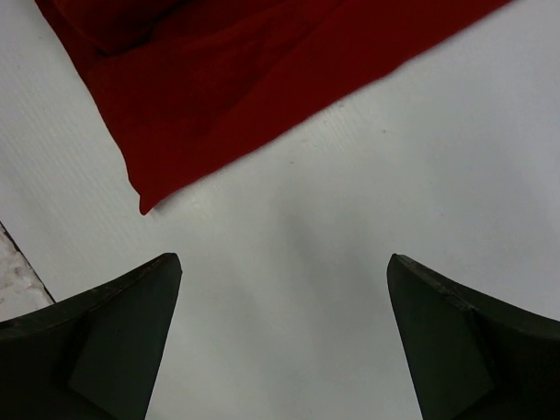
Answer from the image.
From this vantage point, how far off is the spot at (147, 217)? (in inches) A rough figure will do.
Depth: 11 in.
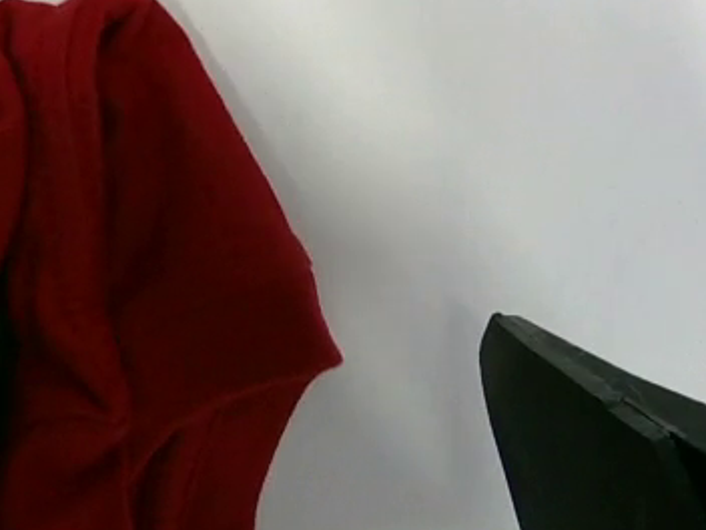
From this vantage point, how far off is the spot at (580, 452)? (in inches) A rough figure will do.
Depth: 4 in.
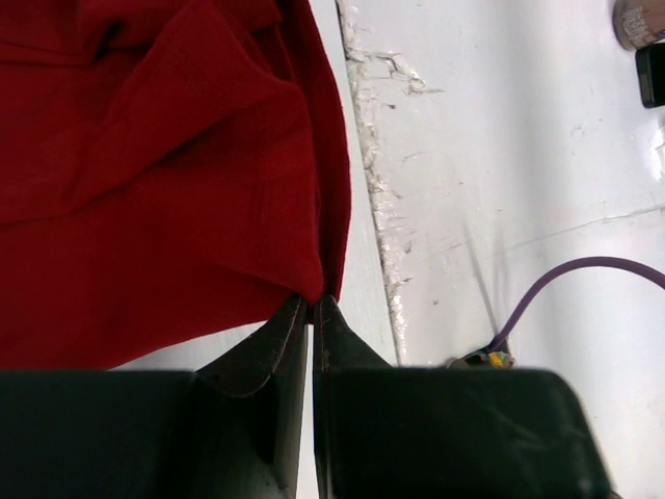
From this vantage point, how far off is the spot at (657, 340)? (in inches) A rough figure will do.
Depth: 20 in.
